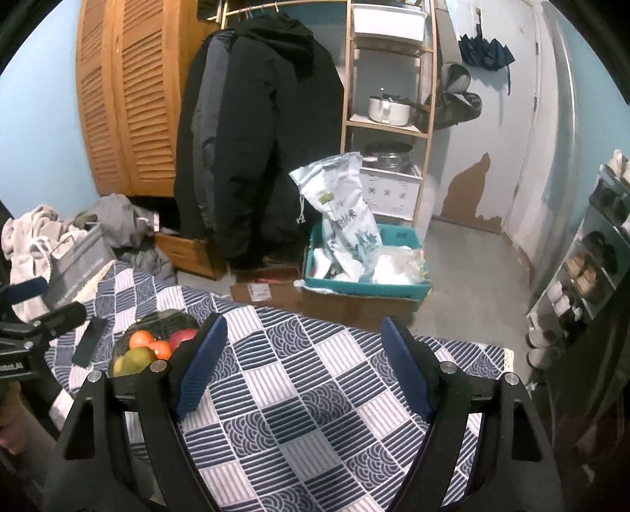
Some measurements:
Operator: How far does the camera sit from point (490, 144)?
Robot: Around 1116 millimeters
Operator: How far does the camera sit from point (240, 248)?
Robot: Around 738 millimeters
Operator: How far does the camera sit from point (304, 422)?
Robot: Around 334 millimeters
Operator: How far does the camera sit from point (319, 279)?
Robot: Around 614 millimeters
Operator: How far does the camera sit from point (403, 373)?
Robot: Around 83 millimeters
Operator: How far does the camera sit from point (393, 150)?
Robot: Around 802 millimeters
